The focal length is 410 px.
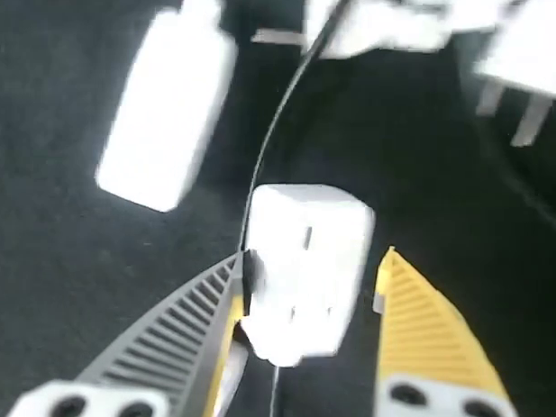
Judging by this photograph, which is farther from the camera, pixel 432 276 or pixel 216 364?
pixel 432 276

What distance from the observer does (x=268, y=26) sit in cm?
11.4

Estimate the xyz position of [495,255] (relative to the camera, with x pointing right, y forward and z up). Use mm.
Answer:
(67, 130, -15)

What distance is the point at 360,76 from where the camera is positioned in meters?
0.117

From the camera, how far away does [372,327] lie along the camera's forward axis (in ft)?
0.459

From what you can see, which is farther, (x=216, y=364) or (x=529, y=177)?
(x=529, y=177)

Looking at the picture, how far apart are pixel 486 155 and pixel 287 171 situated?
0.058 m

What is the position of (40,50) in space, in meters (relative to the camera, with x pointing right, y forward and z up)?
(-0.070, 0.119, 0.046)

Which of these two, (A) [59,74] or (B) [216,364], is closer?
(B) [216,364]

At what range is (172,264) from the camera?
136 millimetres

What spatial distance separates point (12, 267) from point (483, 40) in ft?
0.538

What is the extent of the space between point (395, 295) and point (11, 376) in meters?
0.146

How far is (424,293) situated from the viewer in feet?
0.344

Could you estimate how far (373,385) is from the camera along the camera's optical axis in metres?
0.146

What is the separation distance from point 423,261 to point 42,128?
0.126 metres

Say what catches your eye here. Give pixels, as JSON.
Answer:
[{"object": "white outlet socket", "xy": [301, 302]}]

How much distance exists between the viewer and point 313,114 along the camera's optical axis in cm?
12.0

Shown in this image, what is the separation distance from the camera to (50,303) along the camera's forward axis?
14.4 cm
